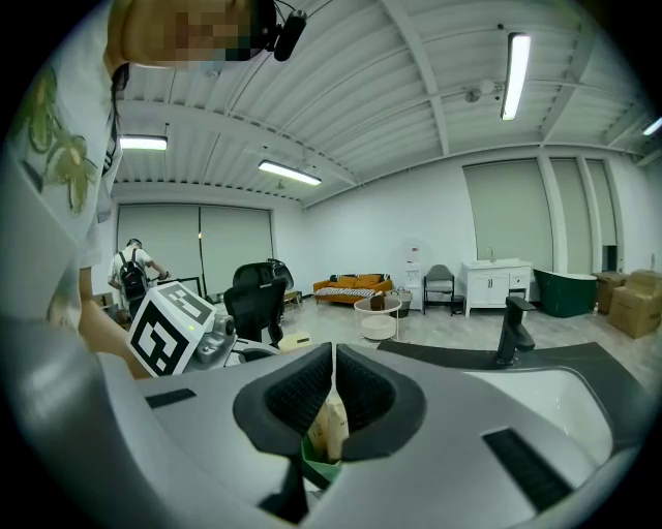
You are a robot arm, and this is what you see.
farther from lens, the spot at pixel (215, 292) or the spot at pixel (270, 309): the spot at pixel (215, 292)
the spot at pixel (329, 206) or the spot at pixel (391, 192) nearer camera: the spot at pixel (391, 192)
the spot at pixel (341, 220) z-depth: 418 cm
